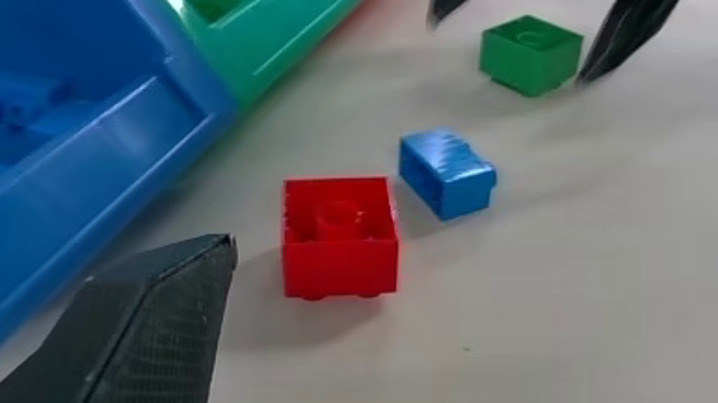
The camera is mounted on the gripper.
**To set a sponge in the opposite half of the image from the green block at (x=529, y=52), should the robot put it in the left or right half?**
left

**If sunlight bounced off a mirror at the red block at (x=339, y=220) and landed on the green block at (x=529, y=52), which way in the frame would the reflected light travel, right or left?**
right

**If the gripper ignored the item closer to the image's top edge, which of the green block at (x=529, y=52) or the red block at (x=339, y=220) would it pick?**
the red block

